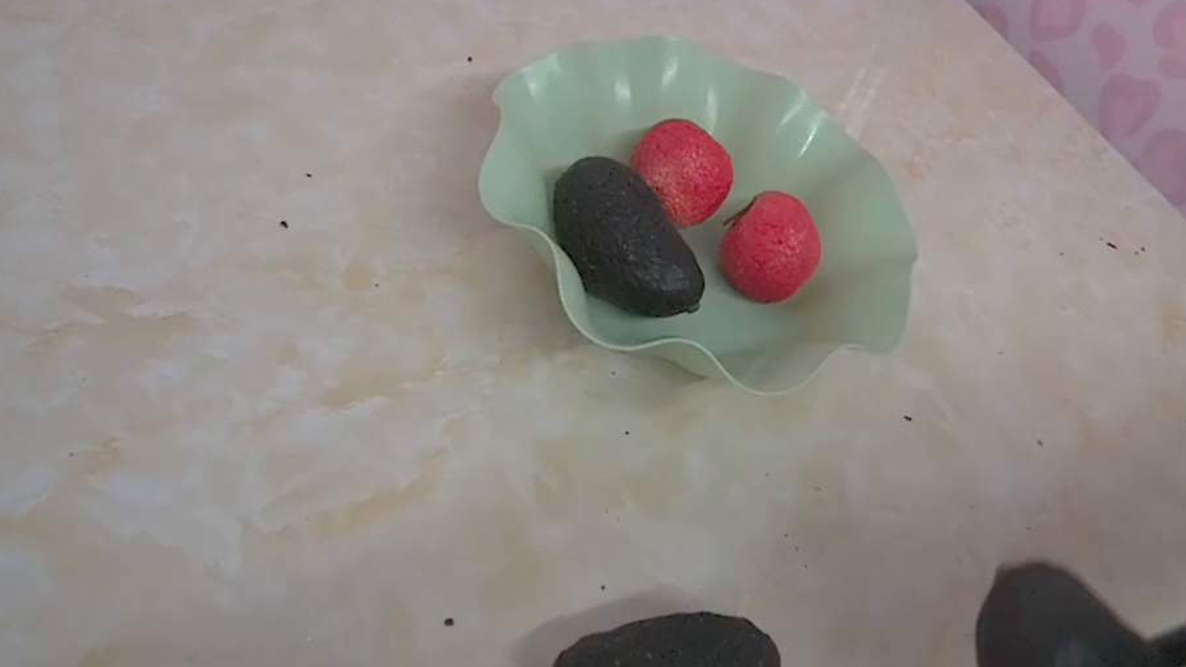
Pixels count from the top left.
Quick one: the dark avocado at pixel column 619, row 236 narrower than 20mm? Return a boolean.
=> false
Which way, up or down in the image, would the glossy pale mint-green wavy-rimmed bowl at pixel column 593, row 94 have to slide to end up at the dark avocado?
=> down
